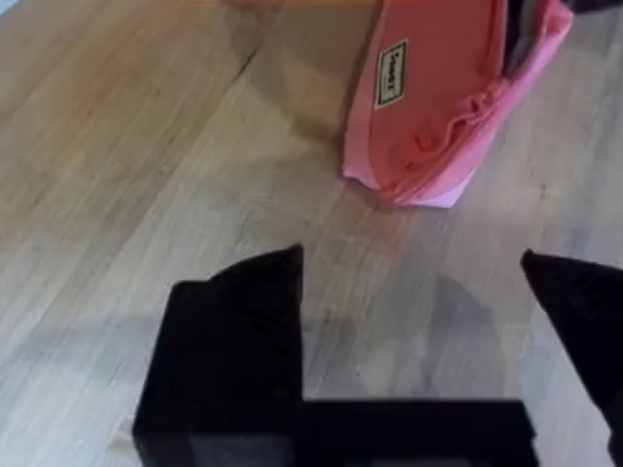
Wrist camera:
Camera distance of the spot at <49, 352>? 230 mm
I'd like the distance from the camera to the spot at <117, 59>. 294 mm
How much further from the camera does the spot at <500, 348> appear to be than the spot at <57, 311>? 39 mm
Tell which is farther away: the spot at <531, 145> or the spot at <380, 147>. the spot at <531, 145>
